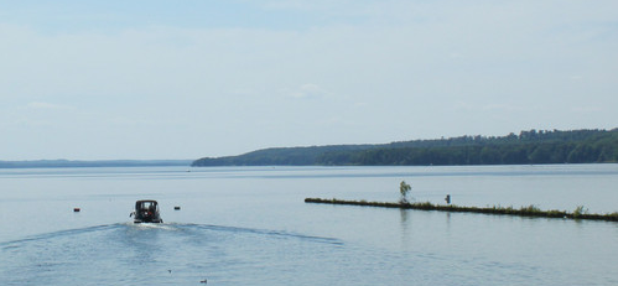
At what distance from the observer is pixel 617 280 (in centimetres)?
5385

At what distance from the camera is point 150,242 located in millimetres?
76704

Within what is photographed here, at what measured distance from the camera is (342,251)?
2723 inches

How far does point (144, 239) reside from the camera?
7879cm

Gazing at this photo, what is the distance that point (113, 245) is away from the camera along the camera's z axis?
73.9m

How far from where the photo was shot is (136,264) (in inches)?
2424

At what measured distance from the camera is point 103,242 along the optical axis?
77.0 meters
